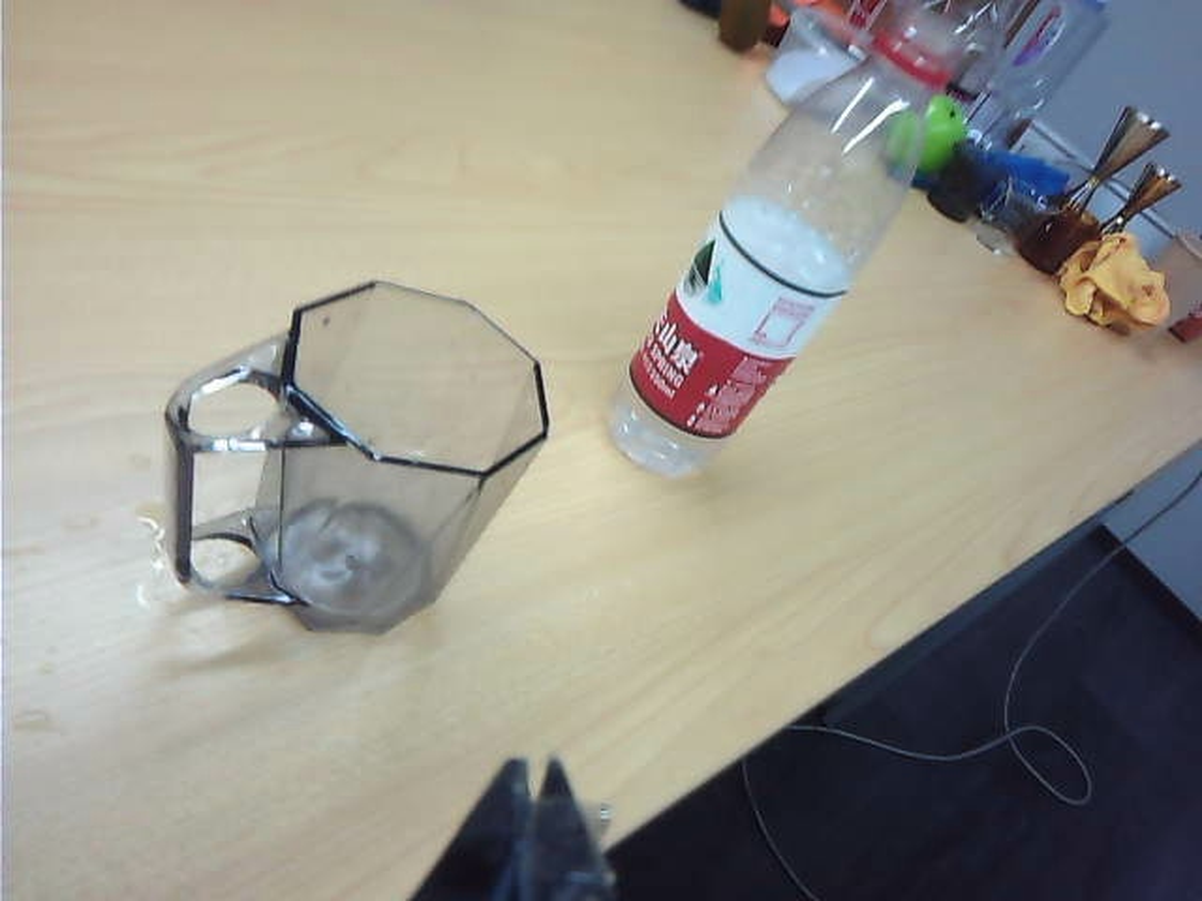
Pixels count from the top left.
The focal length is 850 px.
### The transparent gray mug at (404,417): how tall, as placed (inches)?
4.2

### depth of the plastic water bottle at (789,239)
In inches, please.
13.9

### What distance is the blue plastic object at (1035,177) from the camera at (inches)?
37.5

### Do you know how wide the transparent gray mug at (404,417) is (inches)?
3.6

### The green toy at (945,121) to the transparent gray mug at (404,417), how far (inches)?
33.1

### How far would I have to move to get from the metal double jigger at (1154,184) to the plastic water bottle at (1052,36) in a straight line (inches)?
8.4

